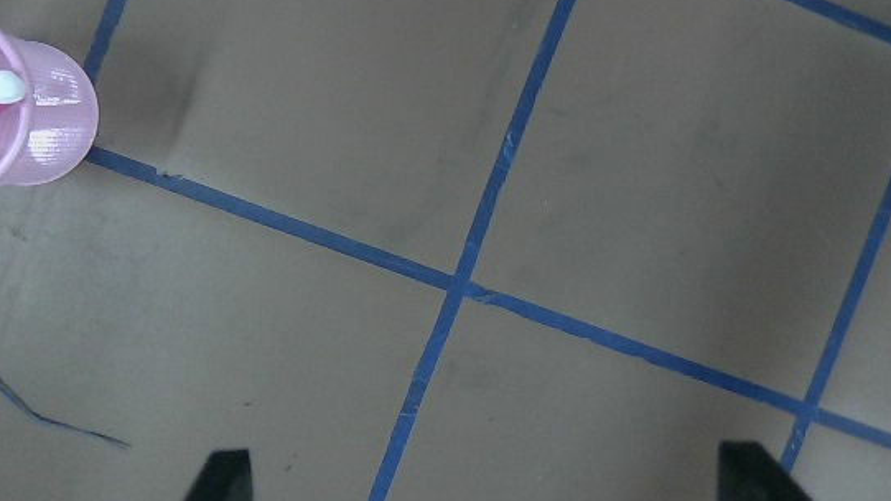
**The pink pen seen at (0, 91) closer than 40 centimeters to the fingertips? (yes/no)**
Yes

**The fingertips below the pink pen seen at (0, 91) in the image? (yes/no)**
Yes

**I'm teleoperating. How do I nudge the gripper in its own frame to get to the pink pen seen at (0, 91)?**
19.5 centimeters left, then 7.9 centimeters up, then 17.9 centimeters forward

